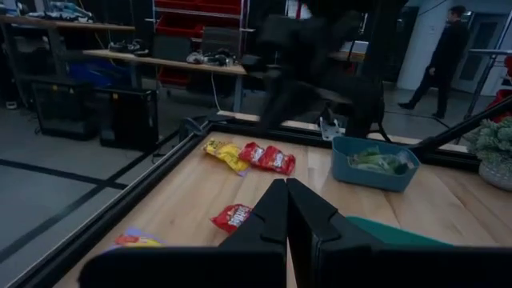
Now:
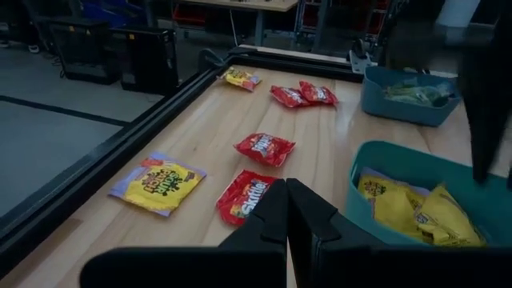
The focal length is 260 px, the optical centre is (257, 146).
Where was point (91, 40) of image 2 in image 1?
[73, 98]
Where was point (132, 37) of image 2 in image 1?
[115, 96]
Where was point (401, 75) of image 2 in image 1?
[364, 144]
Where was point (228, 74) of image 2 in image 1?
[208, 144]
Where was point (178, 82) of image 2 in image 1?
[158, 138]
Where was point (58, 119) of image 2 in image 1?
[26, 177]
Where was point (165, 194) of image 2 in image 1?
hidden
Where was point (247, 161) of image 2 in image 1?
[223, 234]
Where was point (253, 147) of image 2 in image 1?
[229, 221]
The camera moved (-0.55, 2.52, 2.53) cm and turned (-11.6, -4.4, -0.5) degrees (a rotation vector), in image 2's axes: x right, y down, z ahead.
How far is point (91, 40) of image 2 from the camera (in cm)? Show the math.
In image 1: (73, 98)
Lens distortion: small
Without the rotation = (73, 98) rotated by (11.6, 4.4, 0.5) degrees = (92, 43)
Parallax in y = 43 - 40 = 3 px, too small to triangulate
Estimated depth ≈ 221.8 cm
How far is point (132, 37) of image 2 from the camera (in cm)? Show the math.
In image 1: (115, 96)
Lens distortion: small
Without the rotation = (115, 96) rotated by (11.6, 4.4, 0.5) degrees = (133, 40)
Parallax in y = 40 - 37 = 3 px, too small to triangulate
Estimated depth ≈ 211.6 cm
